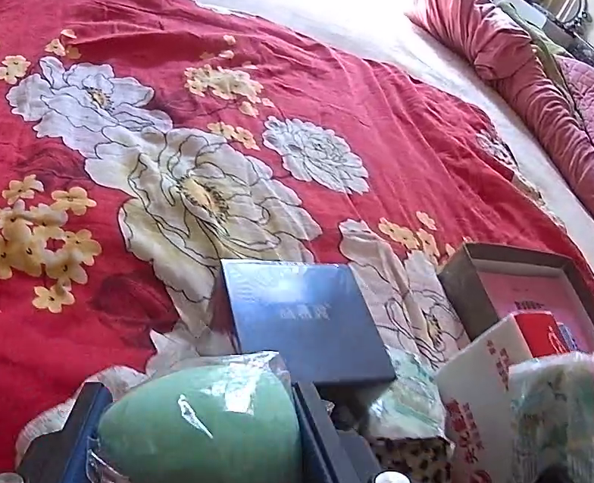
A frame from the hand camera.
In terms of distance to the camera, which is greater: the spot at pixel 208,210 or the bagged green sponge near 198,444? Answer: The spot at pixel 208,210
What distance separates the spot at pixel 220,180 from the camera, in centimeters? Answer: 35.1 centimeters
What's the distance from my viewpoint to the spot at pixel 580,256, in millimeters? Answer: 541 millimeters
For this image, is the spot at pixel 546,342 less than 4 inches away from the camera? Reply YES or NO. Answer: NO
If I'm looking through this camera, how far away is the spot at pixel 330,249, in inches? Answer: 13.6 inches
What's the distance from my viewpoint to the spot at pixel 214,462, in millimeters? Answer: 87 millimeters
